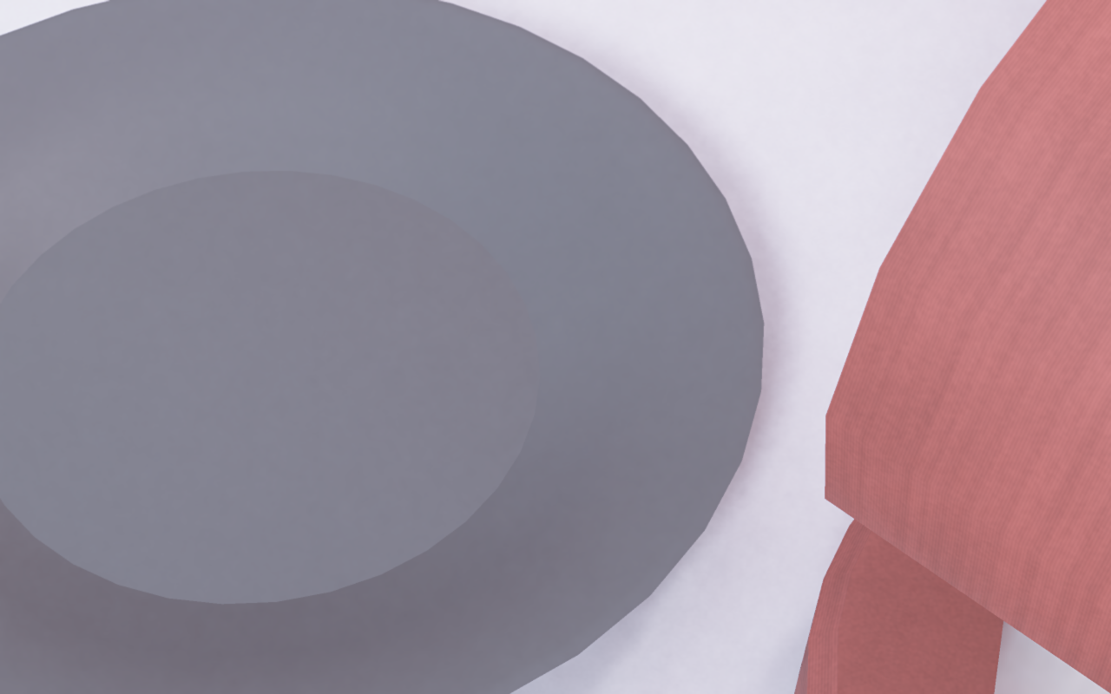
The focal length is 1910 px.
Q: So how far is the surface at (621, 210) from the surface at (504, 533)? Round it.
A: 8 cm
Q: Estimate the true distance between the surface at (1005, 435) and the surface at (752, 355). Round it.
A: 13 cm
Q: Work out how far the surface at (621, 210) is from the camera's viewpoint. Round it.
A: 38 cm
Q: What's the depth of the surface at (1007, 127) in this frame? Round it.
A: 21 cm
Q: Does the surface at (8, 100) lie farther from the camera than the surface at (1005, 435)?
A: Yes
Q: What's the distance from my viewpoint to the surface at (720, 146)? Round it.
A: 41 cm
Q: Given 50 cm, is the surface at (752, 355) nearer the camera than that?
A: Yes
